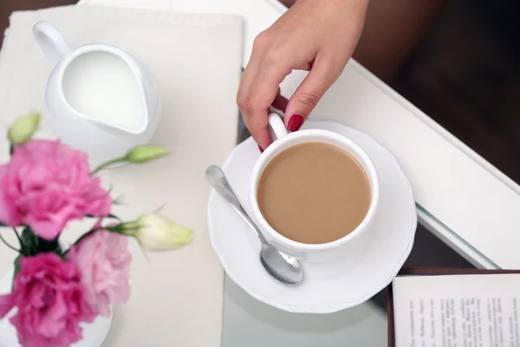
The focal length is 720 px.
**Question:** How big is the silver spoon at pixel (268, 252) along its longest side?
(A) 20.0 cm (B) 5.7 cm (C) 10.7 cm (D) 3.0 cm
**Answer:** (C) 10.7 cm

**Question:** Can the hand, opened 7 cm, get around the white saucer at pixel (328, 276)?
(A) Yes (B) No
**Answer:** (B) No

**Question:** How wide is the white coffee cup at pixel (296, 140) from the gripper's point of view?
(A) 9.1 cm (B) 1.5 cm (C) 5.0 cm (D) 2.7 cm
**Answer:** (A) 9.1 cm

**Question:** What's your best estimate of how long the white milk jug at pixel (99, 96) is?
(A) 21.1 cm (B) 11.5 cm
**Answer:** (B) 11.5 cm

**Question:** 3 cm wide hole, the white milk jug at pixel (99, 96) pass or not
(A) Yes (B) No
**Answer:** (B) No

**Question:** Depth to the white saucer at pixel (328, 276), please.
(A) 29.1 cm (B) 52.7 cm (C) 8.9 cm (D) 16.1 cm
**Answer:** (B) 52.7 cm

